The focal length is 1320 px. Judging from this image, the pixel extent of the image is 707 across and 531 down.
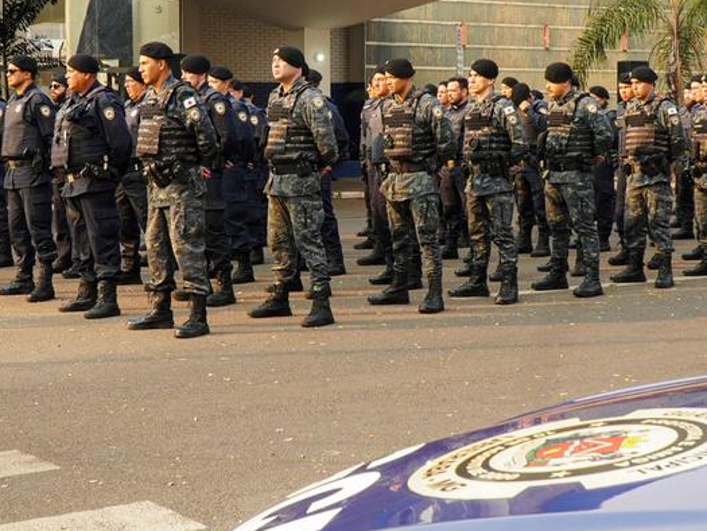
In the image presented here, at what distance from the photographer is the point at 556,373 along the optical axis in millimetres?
7855

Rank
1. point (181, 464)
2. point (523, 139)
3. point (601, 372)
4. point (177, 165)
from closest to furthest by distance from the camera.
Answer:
point (181, 464), point (601, 372), point (177, 165), point (523, 139)

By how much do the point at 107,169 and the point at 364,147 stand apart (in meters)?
4.09

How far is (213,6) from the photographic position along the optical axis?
86.5 feet

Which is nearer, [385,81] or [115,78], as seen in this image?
[385,81]

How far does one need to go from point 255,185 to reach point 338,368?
18.1 feet

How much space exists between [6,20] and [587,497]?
25045 mm

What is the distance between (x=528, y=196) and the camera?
14.9 metres

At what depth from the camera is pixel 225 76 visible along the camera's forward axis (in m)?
13.8

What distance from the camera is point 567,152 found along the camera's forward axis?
39.2 feet

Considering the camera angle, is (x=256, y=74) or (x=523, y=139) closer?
(x=523, y=139)

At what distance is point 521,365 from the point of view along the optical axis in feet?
26.8

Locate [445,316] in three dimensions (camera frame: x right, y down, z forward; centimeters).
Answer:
(72, 39, 1042)

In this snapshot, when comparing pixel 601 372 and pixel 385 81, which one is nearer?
pixel 601 372

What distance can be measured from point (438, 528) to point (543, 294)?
31.9 ft

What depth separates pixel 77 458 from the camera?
603cm

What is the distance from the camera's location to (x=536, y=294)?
38.5 ft

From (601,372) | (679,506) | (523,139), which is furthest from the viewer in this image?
(523,139)

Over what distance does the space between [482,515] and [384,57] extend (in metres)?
27.0

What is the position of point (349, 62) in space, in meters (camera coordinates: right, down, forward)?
(-0.09, -4.45, 28.72)

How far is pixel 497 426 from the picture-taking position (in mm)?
2811

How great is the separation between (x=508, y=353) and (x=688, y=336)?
1453mm

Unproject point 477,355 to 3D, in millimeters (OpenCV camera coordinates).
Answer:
(796, 572, 8589)
